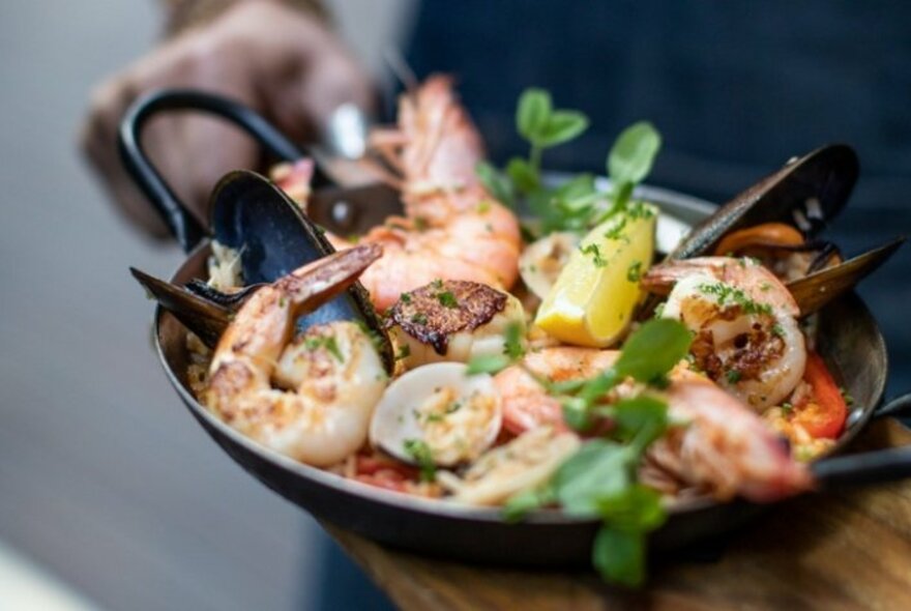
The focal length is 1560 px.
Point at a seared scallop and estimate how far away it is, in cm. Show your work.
Pixel: (453, 322)
Edges: (390, 330), (524, 313)
Apparent span = √((524 − 390)² + (330 − 313)²) = 135 px
Physical span ≈ 4.4 cm
Depth = focal length × physical span / apparent span = 1560 × 4.4 / 135 = 50.8 cm
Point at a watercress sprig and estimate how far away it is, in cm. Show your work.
Pixel: (614, 452)
Edges: (593, 563), (645, 323)
Apparent span = √((645 − 593)² + (563 − 323)²) = 246 px
Physical span ≈ 6.8 cm
Depth = focal length × physical span / apparent span = 1560 × 6.8 / 246 = 43.1 cm
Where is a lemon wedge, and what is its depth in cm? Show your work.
Pixel: (601, 281)
Edges: (563, 341), (649, 204)
Apparent span = √((649 − 563)² + (341 − 204)²) = 162 px
Physical span ≈ 5.5 cm
Depth = focal length × physical span / apparent span = 1560 × 5.5 / 162 = 53.0 cm
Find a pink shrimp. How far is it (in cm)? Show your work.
Pixel: (686, 446)
Edges: (500, 372), (811, 481)
Apparent span = √((811 − 500)² + (481 − 372)²) = 330 px
Physical span ≈ 9.3 cm
Depth = focal length × physical span / apparent span = 1560 × 9.3 / 330 = 44.0 cm
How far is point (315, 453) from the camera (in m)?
0.460
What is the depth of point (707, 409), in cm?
44.1
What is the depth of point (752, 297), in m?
0.507
